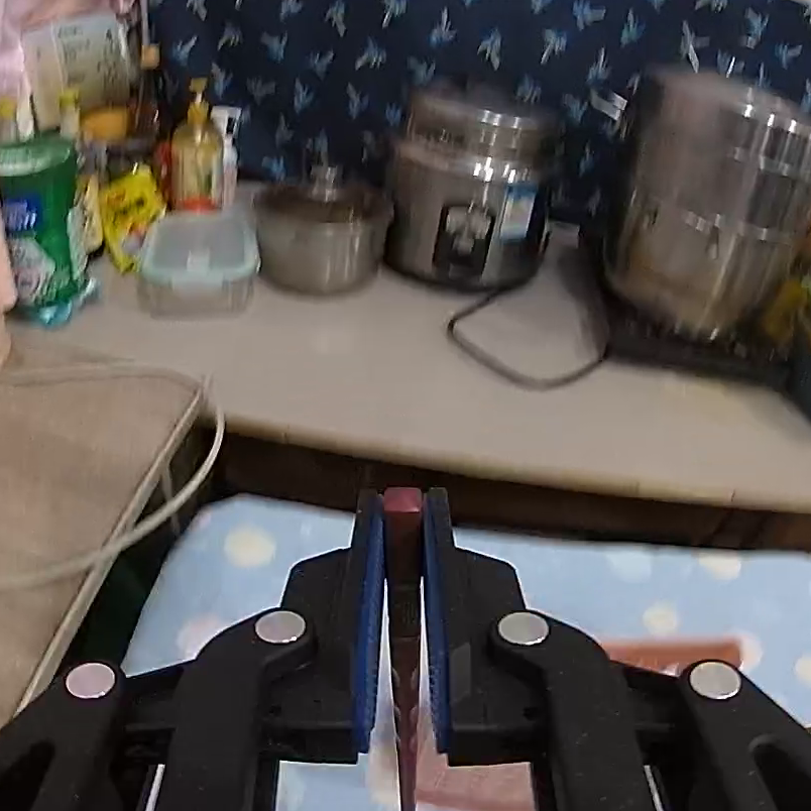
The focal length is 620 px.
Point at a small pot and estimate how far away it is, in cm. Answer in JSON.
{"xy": [321, 231], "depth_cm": 76.7}
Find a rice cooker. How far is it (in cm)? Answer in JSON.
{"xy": [467, 206], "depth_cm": 78.5}
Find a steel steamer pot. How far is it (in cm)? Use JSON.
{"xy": [719, 206], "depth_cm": 65.3}
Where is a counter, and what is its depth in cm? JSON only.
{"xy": [502, 397], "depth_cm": 68.5}
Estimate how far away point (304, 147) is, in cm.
111.1
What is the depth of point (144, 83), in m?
0.864
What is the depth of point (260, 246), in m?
0.812
